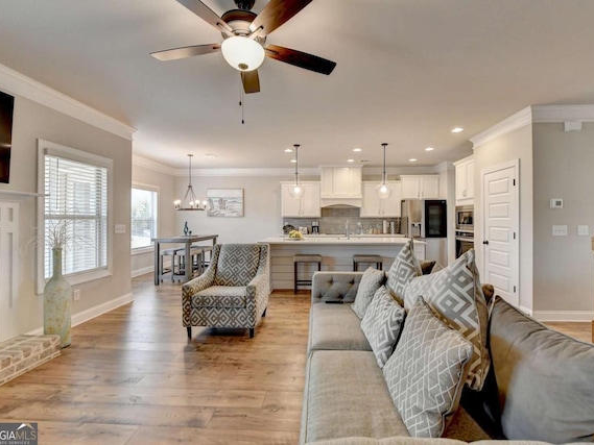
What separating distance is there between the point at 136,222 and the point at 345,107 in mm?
5437

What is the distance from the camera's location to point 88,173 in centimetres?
387

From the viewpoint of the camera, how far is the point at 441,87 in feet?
9.83

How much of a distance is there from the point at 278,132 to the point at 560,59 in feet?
10.8

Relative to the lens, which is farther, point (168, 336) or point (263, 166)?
point (263, 166)

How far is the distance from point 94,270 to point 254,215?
4253 mm

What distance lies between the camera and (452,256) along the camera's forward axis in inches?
261

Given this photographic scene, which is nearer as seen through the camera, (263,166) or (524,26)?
(524,26)

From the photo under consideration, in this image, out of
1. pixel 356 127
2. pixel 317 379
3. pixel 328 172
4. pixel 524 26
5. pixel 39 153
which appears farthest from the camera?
pixel 328 172

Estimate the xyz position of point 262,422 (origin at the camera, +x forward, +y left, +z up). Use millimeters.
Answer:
(1874, 207, -1213)

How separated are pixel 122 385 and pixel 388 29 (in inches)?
126

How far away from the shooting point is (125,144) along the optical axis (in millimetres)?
4532

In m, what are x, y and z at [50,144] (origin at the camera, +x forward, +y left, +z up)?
(3.28, 2.56, 0.81)

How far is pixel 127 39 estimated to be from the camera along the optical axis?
7.42 ft

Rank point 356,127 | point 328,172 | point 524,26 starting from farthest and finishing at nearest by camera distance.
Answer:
point 328,172 → point 356,127 → point 524,26

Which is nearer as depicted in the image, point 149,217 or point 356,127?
point 356,127

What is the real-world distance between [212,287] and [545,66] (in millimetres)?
3830

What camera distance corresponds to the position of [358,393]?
4.35 feet

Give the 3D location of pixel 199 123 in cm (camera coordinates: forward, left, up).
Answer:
(424, 132, 135)

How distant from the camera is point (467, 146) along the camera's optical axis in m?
5.41

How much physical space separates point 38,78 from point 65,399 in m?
2.81

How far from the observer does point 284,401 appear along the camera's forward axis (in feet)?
6.83

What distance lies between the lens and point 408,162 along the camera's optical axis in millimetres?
6955
